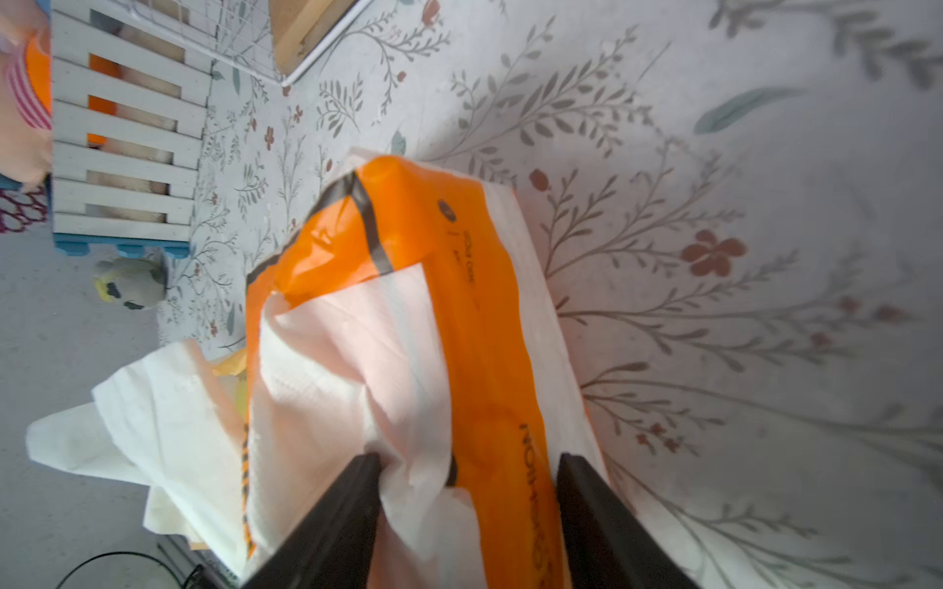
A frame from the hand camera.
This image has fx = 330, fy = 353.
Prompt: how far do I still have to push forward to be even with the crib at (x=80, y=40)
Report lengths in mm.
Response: 269 mm

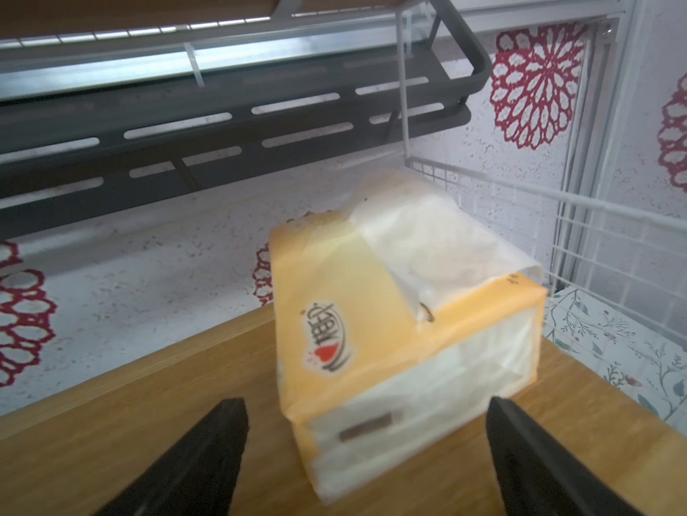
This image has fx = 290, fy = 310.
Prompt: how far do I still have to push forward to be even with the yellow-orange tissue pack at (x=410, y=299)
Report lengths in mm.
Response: 29 mm

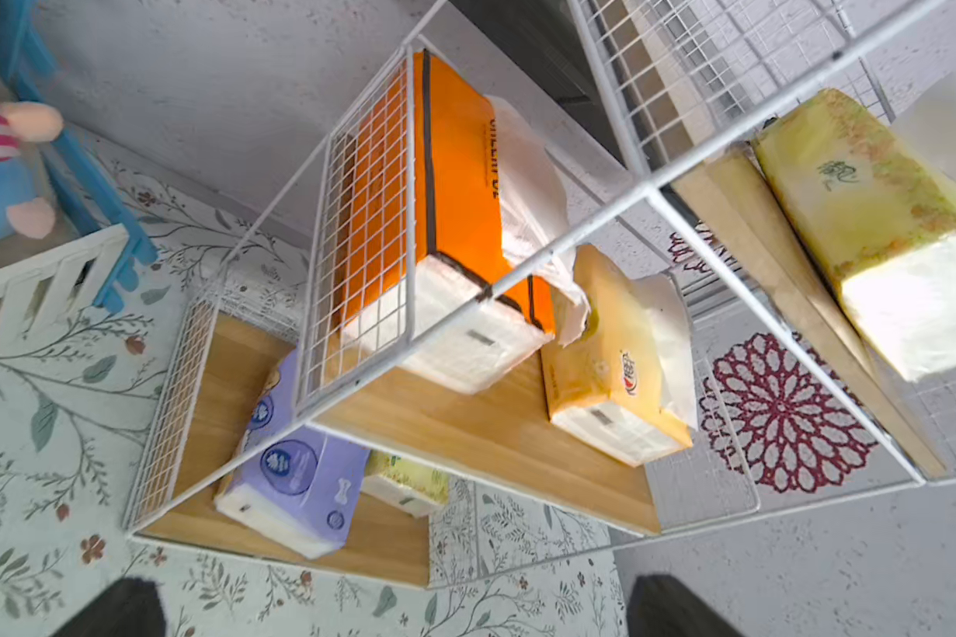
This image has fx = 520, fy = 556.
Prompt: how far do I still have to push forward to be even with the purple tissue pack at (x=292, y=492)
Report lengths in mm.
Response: 238 mm

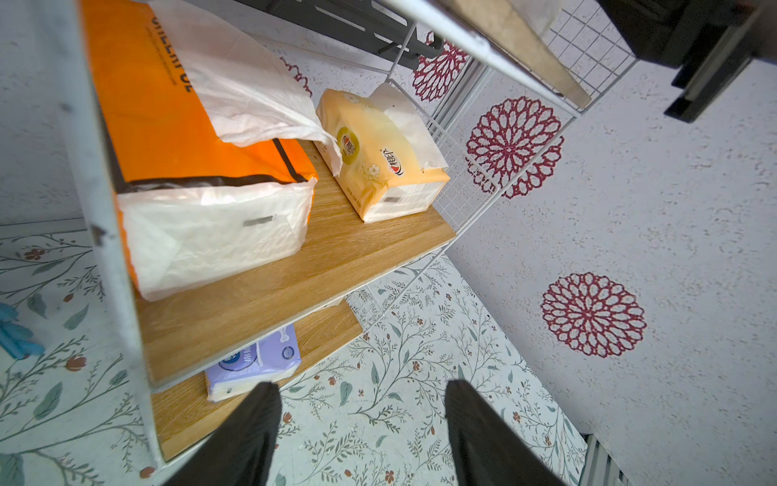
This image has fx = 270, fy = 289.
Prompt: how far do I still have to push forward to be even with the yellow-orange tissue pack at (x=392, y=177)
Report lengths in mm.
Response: 162 mm

